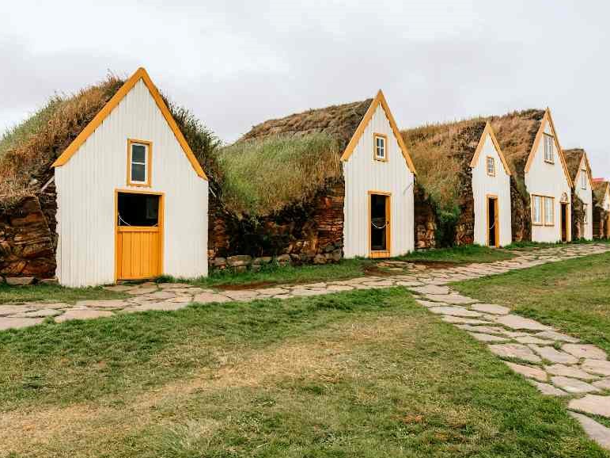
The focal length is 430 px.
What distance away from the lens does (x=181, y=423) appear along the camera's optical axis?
11.5 feet

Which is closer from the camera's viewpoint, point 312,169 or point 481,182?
point 312,169

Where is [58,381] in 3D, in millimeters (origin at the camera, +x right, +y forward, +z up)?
(-2648, 4573, -1637)

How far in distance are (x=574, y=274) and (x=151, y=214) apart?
13.5 m

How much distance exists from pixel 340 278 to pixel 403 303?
3344 millimetres

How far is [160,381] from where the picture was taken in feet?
15.1

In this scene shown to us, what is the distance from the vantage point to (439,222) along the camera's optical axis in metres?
18.7

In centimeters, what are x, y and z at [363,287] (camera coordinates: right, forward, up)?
(135, 1017, -135)

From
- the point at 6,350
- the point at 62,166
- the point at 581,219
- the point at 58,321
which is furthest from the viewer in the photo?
the point at 581,219

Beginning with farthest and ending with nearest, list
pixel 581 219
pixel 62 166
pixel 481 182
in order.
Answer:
pixel 581 219
pixel 481 182
pixel 62 166

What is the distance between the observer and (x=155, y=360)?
517 cm

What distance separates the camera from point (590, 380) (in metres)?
4.78

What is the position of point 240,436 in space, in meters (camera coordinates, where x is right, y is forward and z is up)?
(-0.49, 3.30, -1.57)

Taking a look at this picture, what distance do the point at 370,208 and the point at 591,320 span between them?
31.8 feet

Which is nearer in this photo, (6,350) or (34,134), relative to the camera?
(6,350)

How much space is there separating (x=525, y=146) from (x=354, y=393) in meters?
25.4

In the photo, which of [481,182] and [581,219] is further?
[581,219]

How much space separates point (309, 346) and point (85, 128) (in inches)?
310

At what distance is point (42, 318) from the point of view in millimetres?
6609

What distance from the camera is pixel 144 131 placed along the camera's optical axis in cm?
1100

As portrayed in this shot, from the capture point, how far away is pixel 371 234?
1752 centimetres

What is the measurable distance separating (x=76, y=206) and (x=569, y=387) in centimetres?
985

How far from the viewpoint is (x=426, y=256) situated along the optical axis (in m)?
17.1
